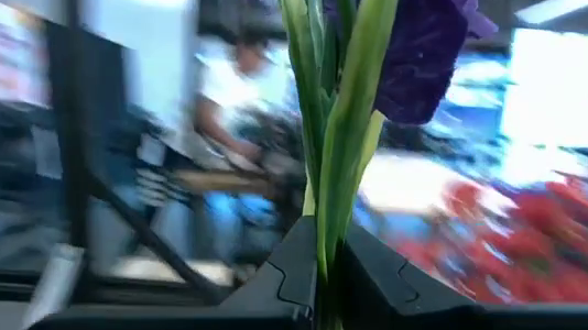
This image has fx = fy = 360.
### The spot at pixel x=135, y=273 is how far from the camera?
Options: 686 mm | 205 mm | 1256 mm | 375 mm
686 mm

### I want to know how far the spot at pixel x=183, y=193 is from the camera.
Options: 1802 mm | 2941 mm | 4802 mm | 7839 mm
1802 mm

### I'm wondering how far the spot at pixel x=164, y=272 is from the spot at pixel x=363, y=306.
Options: 354 mm | 705 mm | 89 mm | 178 mm
705 mm

### Any idea how far the spot at pixel x=287, y=252 is from the spot at pixel x=417, y=65?
Options: 124 mm | 57 mm
57 mm

### The spot at pixel x=164, y=272 is how far from the camera?
Options: 1071 mm | 698 mm | 297 mm | 456 mm
698 mm

### Find the real distance, not the image one, between the spot at pixel x=145, y=196 and the spot at pixel x=135, y=273.
Options: 1879 mm | 1236 mm | 813 mm
1236 mm

